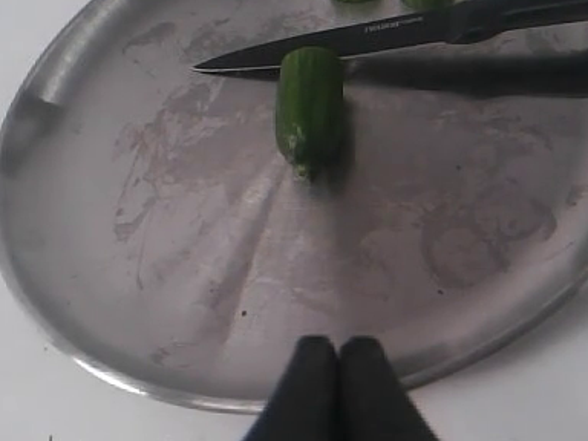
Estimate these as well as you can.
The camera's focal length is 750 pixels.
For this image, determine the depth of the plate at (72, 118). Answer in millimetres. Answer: 318
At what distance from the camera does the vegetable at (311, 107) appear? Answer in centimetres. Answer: 26.4
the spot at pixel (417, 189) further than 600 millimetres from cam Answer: No.
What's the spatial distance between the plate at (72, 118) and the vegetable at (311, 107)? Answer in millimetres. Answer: 112
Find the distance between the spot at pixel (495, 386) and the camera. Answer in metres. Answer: 0.211
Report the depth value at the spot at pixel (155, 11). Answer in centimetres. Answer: 34.4
